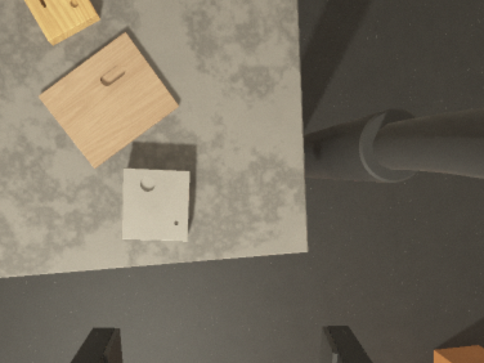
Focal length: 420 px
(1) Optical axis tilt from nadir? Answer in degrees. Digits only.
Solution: 8
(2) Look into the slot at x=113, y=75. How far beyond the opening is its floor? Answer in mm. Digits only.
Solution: 6
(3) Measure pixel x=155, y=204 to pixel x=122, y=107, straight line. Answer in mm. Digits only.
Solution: 119
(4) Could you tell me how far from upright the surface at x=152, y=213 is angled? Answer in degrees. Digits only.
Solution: 90
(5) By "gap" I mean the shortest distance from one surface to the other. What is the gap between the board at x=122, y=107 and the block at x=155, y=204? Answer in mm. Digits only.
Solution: 22
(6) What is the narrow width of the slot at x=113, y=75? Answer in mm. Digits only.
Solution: 14
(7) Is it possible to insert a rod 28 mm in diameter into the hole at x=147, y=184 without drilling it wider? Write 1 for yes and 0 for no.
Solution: 0
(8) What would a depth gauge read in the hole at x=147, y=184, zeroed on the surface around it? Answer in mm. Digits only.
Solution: 4
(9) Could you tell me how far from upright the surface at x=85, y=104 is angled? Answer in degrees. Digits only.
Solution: 90
